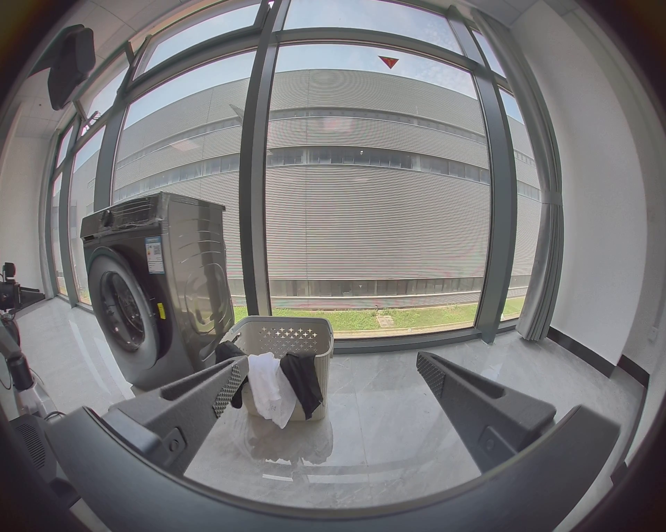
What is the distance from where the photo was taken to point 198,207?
559 millimetres

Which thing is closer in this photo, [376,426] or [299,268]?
[376,426]

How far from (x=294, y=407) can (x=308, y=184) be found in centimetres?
96.5

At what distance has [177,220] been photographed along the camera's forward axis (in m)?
0.45

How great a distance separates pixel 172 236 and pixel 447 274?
1323 millimetres

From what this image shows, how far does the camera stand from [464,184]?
883 millimetres

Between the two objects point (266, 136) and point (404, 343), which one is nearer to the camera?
point (266, 136)

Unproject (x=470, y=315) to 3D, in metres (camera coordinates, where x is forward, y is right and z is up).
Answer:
(1.057, 0.976, -0.350)

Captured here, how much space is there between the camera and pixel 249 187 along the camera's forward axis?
74.4cm

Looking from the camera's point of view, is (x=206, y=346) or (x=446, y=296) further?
(x=446, y=296)

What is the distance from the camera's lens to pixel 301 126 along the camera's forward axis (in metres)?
0.79

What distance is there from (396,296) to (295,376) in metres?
0.74

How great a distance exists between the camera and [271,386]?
0.45 metres

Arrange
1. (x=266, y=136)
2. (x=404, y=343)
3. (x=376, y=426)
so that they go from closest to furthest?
(x=376, y=426)
(x=266, y=136)
(x=404, y=343)

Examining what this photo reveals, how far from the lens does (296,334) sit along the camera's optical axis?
0.74 meters

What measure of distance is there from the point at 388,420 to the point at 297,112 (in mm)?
1502

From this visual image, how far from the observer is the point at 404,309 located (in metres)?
1.02

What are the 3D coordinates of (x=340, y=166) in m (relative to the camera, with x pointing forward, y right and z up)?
(0.853, 0.042, 0.506)

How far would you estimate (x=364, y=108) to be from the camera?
0.78 m

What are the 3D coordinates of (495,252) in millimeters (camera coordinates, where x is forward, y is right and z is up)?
(918, 1050, 83)

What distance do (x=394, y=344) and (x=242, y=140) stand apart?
4.515ft

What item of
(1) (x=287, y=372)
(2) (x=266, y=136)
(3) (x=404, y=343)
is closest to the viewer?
(1) (x=287, y=372)

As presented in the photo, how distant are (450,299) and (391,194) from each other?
2.475ft
